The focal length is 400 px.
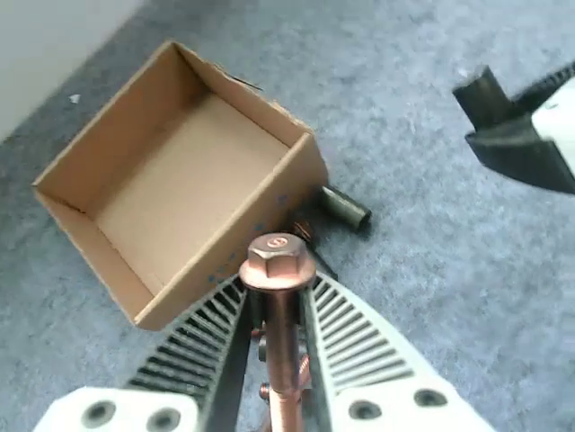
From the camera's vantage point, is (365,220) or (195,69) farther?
(195,69)

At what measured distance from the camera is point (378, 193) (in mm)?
275

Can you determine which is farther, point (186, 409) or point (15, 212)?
point (15, 212)

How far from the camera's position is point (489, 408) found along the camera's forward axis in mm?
213

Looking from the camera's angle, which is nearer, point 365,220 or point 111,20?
point 365,220

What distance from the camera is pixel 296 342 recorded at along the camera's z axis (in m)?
0.128

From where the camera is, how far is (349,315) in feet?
0.338

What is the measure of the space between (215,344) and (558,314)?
0.675 feet

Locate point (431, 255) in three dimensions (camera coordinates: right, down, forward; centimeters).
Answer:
(8.9, 2.4, 25.0)

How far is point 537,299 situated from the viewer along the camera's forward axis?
224 millimetres

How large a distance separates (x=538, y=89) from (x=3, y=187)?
440 mm

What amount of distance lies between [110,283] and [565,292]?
26.6 cm

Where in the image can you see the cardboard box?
[180,269]

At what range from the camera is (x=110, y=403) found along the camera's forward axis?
2.95 inches

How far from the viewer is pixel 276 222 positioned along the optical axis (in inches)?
10.65

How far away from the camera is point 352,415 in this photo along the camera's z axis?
0.074 m

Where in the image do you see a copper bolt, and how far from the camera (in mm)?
[279,269], 117 mm

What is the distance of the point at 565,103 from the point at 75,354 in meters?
0.328

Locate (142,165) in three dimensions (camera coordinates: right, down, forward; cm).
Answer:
(-12.3, -4.3, 34.4)
